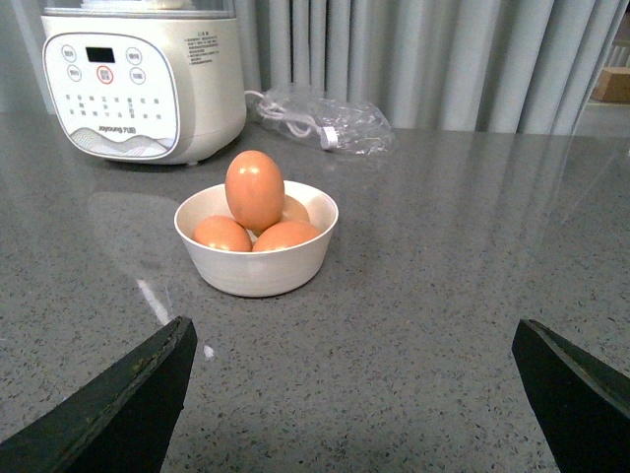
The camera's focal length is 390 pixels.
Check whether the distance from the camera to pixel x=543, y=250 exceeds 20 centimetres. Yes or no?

Yes

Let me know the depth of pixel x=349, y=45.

About 63.4 centimetres

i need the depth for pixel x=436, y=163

About 53.1 centimetres

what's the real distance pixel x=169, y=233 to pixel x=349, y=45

About 45.8 centimetres

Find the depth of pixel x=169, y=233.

About 35.4 centimetres

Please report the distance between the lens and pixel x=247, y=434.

About 19.1 centimetres

